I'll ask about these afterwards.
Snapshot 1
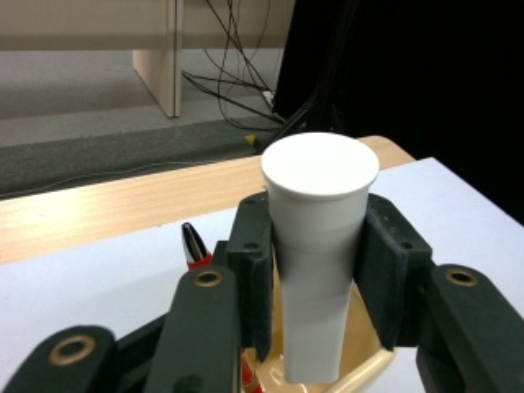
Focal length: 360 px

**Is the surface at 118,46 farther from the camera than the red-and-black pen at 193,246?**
Yes.

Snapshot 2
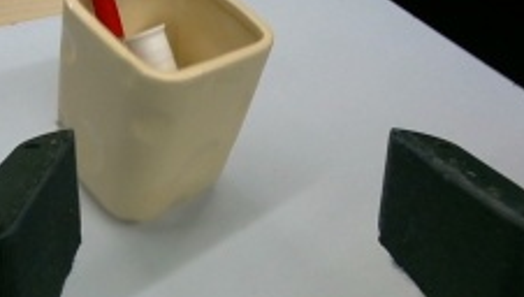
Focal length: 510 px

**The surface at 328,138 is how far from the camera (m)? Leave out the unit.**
0.39

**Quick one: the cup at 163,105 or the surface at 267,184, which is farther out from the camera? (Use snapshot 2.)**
surface at 267,184

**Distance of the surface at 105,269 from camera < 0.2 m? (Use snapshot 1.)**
No.

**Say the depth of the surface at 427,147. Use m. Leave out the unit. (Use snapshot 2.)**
0.10

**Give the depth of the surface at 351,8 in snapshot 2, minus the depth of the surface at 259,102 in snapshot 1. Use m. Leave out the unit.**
-1.47

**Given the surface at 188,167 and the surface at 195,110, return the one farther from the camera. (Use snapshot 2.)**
surface at 188,167

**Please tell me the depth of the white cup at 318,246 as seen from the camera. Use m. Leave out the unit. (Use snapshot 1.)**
0.09

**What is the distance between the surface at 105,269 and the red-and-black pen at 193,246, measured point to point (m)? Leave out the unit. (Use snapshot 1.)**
0.17

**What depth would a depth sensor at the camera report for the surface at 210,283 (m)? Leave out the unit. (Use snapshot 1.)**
0.07

